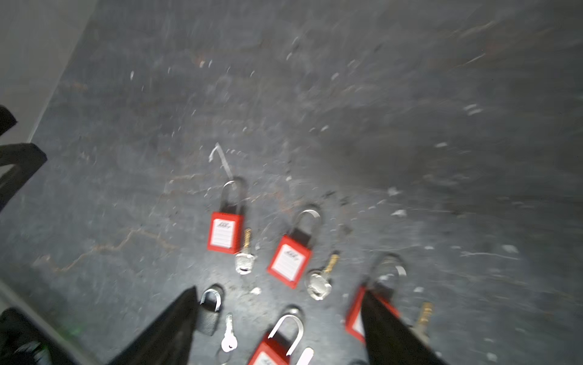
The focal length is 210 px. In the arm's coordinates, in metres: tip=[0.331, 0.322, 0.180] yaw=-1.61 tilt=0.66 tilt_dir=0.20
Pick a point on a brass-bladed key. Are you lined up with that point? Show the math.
Brass-bladed key: pixel (320, 277)
Spot straight below the gripper: (300, 252)
Offset right in the image ≈ 0.023 m
Offset up in the image ≈ -0.030 m
Image right, in the arm's axes = (cos(yaw), sin(yaw)) = (cos(-1.61), sin(-1.61)) = (-0.039, -0.999)
Image up, in the arm's axes = (-sin(yaw), cos(yaw)) = (0.999, -0.039)
Move = offset right × image right + offset up × image up = 0.023 × (-0.039, -0.999) + (-0.030) × (0.999, -0.039) = (-0.031, -0.022) m
Target = tip + move = (0.331, 0.322) + (-0.031, -0.022) = (0.300, 0.300) m
Length of the move = √((-0.031)² + (-0.022)²) = 0.038 m
Lined up (within 0.02 m)? 0.038 ≥ 0.02, so no
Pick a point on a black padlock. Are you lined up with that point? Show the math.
Black padlock: pixel (209, 312)
Spot straight below the gripper: (300, 252)
Offset right in the image ≈ -0.115 m
Offset up in the image ≈ -0.072 m
Image right, in the arm's axes = (cos(yaw), sin(yaw)) = (cos(-1.61), sin(-1.61)) = (-0.039, -0.999)
Image up, in the arm's axes = (-sin(yaw), cos(yaw)) = (0.999, -0.039)
Move = offset right × image right + offset up × image up = -0.115 × (-0.039, -0.999) + (-0.072) × (0.999, -0.039) = (-0.067, 0.118) m
Target = tip + move = (0.331, 0.322) + (-0.067, 0.118) = (0.264, 0.440) m
Length of the move = √((-0.067)² + 0.118²) = 0.136 m
Lined up (within 0.02 m)? 0.136 ≥ 0.02, so no
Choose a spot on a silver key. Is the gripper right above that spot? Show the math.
Silver key: pixel (228, 335)
Spot straight below the gripper: (300, 252)
Offset right in the image ≈ -0.094 m
Offset up in the image ≈ -0.099 m
Image right, in the arm's axes = (cos(yaw), sin(yaw)) = (cos(-1.61), sin(-1.61)) = (-0.039, -0.999)
Image up, in the arm's axes = (-sin(yaw), cos(yaw)) = (0.999, -0.039)
Move = offset right × image right + offset up × image up = -0.094 × (-0.039, -0.999) + (-0.099) × (0.999, -0.039) = (-0.095, 0.098) m
Target = tip + move = (0.331, 0.322) + (-0.095, 0.098) = (0.236, 0.420) m
Length of the move = √((-0.095)² + 0.098²) = 0.136 m
Lined up (within 0.02 m)? 0.136 ≥ 0.02, so no
